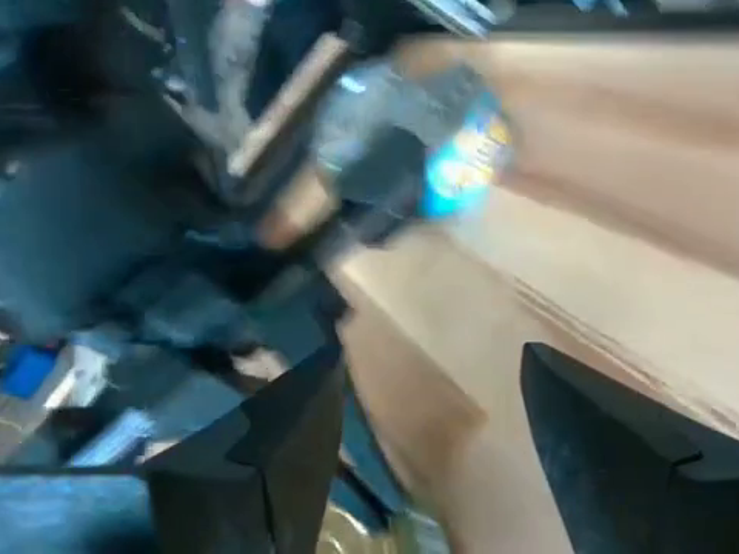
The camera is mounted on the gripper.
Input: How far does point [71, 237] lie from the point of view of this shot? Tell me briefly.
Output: That's 12.7cm.
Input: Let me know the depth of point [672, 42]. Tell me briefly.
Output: Maybe 21.8cm.
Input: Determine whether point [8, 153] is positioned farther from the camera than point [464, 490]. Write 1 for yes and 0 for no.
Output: 0
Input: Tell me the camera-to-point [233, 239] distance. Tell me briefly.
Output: 16.5cm.
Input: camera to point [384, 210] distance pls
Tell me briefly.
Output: The depth is 18.1cm.
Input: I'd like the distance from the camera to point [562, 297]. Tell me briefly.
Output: I'd estimate 19.1cm.
